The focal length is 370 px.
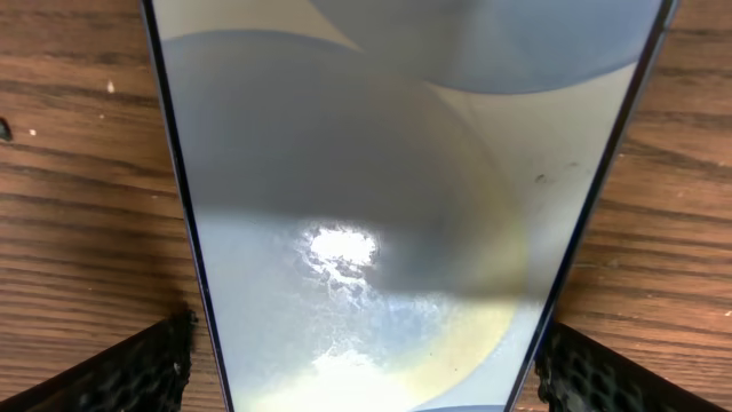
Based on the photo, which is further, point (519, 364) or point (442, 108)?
point (519, 364)

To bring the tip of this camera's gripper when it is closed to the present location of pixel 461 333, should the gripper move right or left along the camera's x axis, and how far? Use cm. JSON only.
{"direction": "right", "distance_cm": 2.4}

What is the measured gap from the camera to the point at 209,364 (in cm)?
10.2

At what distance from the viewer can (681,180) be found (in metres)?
0.07

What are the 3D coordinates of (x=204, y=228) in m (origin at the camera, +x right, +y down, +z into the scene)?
(-0.035, 0.005, 0.079)

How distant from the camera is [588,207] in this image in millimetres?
76

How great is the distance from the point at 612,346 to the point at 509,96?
0.08 m

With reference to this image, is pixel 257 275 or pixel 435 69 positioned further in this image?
pixel 257 275

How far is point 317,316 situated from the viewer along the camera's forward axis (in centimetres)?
8.9

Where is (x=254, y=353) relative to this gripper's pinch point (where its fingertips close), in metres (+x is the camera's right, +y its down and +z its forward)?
(-0.028, 0.004, 0.001)

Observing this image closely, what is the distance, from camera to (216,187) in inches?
2.90

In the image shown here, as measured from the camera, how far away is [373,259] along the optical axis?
0.08m

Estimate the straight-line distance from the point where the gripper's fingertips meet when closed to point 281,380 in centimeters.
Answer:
2.6

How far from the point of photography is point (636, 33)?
0.06m

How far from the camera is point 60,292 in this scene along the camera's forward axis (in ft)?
0.29

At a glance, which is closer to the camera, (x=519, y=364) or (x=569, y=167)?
(x=569, y=167)

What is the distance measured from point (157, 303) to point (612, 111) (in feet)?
0.35

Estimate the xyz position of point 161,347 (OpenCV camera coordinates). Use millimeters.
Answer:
(-47, 32, 84)

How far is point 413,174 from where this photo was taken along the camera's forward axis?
2.80 inches

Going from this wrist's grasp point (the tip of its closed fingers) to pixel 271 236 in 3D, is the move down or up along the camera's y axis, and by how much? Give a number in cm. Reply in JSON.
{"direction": "up", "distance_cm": 2.8}

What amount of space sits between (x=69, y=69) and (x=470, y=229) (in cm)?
8.0

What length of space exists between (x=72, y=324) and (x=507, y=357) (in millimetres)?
113

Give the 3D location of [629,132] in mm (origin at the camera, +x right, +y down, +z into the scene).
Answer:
(49, -14, 69)

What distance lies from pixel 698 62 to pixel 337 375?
0.332 ft

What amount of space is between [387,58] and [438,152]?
0.75 inches
